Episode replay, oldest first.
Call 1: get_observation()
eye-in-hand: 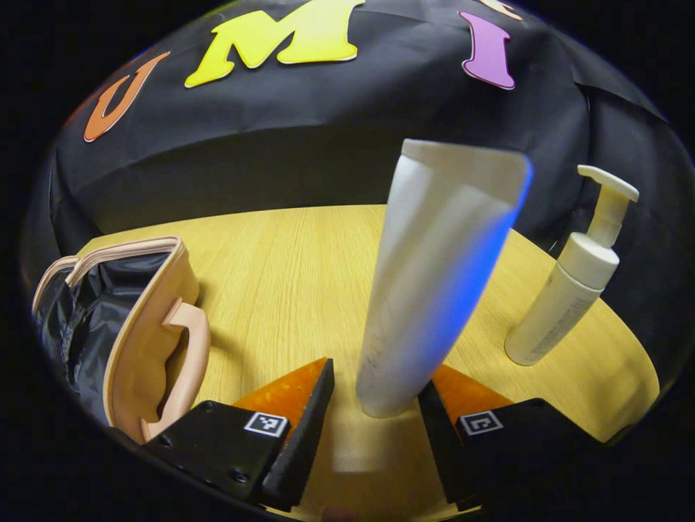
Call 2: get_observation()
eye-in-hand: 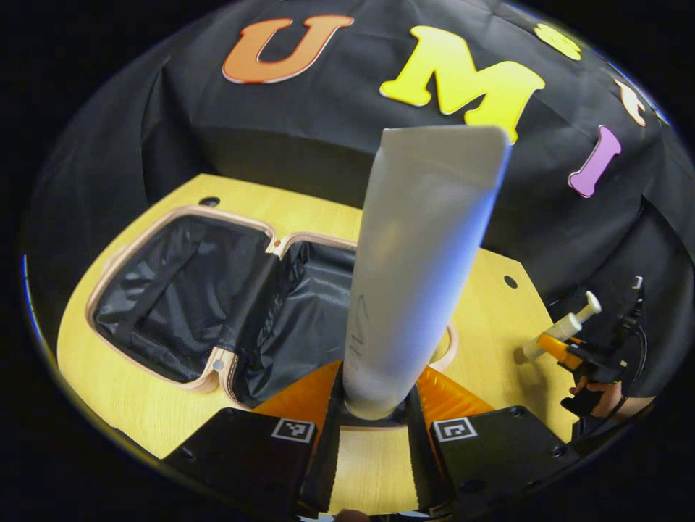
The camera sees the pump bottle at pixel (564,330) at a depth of 214 mm.
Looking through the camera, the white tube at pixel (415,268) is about 55 mm away.
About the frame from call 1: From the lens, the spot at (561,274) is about 93 mm away.
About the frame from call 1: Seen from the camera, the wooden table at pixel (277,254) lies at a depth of 293 mm.
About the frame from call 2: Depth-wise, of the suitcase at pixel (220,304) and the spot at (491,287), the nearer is the suitcase at pixel (220,304).
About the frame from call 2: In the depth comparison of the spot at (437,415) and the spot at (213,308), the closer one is the spot at (437,415).
